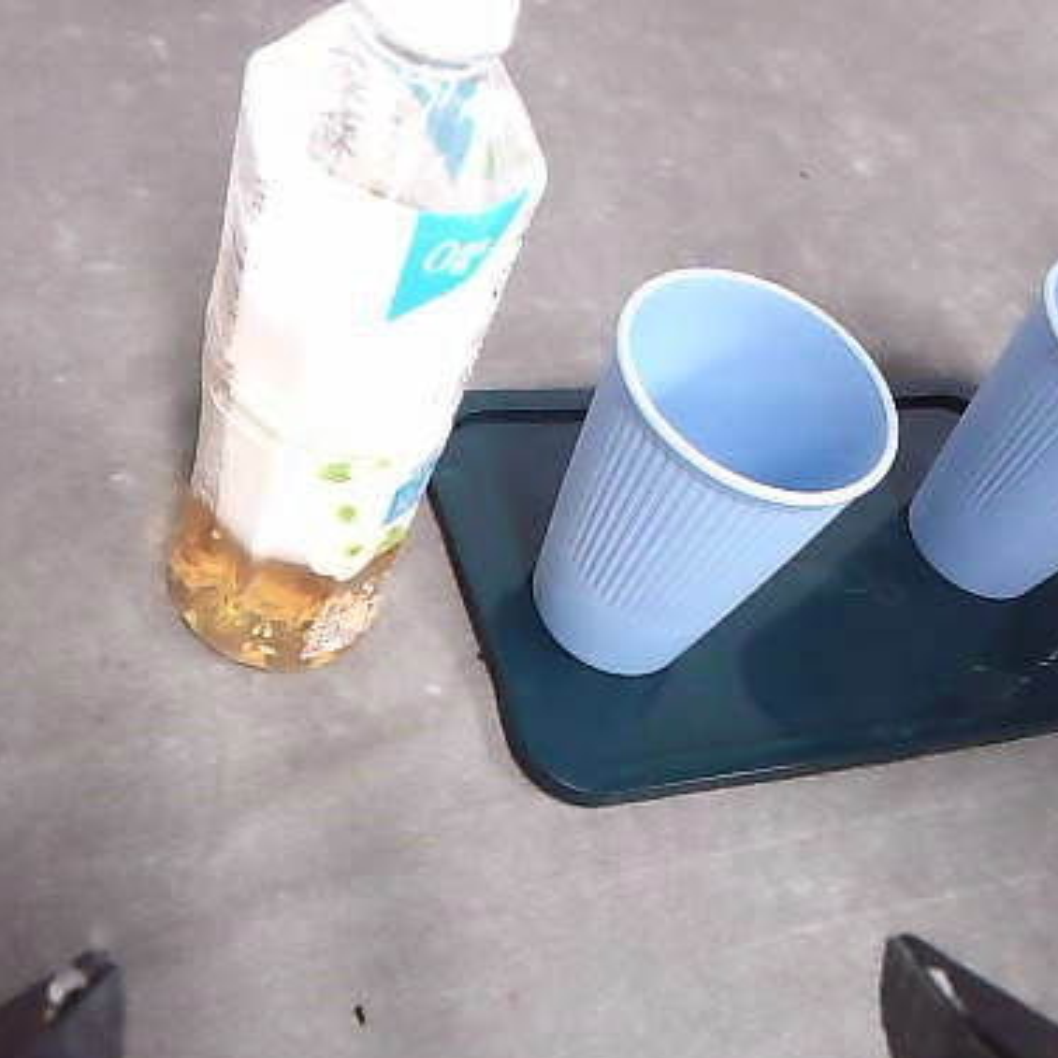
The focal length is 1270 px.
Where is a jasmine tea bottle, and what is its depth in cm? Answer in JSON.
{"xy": [349, 312], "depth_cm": 25.8}
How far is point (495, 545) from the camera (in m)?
0.423
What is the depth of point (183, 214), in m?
0.462
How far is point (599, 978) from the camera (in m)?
0.361
